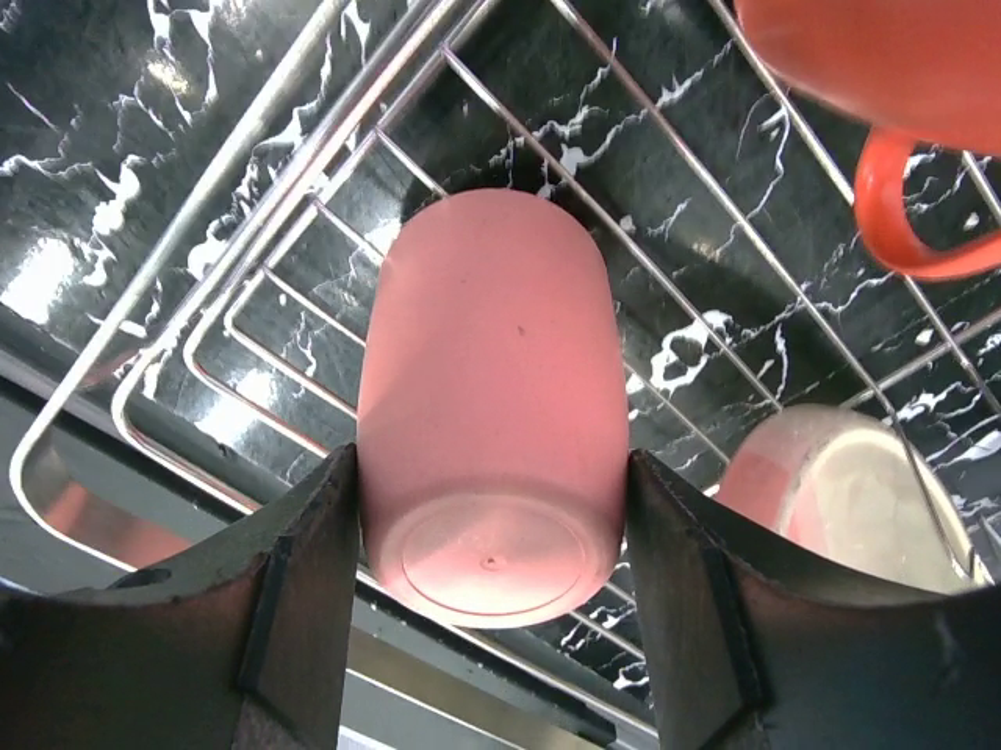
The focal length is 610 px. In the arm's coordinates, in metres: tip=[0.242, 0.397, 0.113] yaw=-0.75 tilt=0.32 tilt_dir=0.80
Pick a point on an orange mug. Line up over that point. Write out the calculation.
Orange mug: pixel (912, 66)
Where the gripper would land: (499, 461)
Offset right in the image ≈ 0.070 m
Offset up in the image ≈ 0.086 m
Image right, in the arm's axes = (cos(yaw), sin(yaw)) = (cos(-0.75), sin(-0.75)) = (0.732, -0.682)
Image up, in the arm's axes = (-sin(yaw), cos(yaw)) = (0.682, 0.732)
Move = offset right × image right + offset up × image up = 0.070 × (0.732, -0.682) + 0.086 × (0.682, 0.732) = (0.110, 0.015) m
Target = tip + move = (0.242, 0.397) + (0.110, 0.015) = (0.352, 0.412) m
Length of the move = √(0.110² + 0.015²) = 0.111 m
Lined up already (within 0.02 m)? 0.111 ≥ 0.02, so no
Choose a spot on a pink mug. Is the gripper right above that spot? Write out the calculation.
Pink mug: pixel (495, 425)
Where the gripper would land: (499, 461)
Offset right in the image ≈ -0.001 m
Offset up in the image ≈ 0.026 m
Image right, in the arm's axes = (cos(yaw), sin(yaw)) = (cos(-0.75), sin(-0.75)) = (0.732, -0.682)
Image up, in the arm's axes = (-sin(yaw), cos(yaw)) = (0.682, 0.732)
Move = offset right × image right + offset up × image up = -0.001 × (0.732, -0.682) + 0.026 × (0.682, 0.732) = (0.017, 0.020) m
Target = tip + move = (0.242, 0.397) + (0.017, 0.020) = (0.259, 0.417) m
Length of the move = √(0.017² + 0.020²) = 0.026 m
Lined up (within 0.02 m)? 0.026 ≥ 0.02, so no
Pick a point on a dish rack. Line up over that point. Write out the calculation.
Dish rack: pixel (423, 47)
Where the gripper would land: (499, 461)
Offset right in the image ≈ -0.022 m
Offset up in the image ≈ 0.084 m
Image right, in the arm's axes = (cos(yaw), sin(yaw)) = (cos(-0.75), sin(-0.75)) = (0.732, -0.682)
Image up, in the arm's axes = (-sin(yaw), cos(yaw)) = (0.682, 0.732)
Move = offset right × image right + offset up × image up = -0.022 × (0.732, -0.682) + 0.084 × (0.682, 0.732) = (0.041, 0.076) m
Target = tip + move = (0.242, 0.397) + (0.041, 0.076) = (0.283, 0.473) m
Length of the move = √(0.041² + 0.076²) = 0.086 m
Lined up already (within 0.02 m)? 0.086 ≥ 0.02, so no
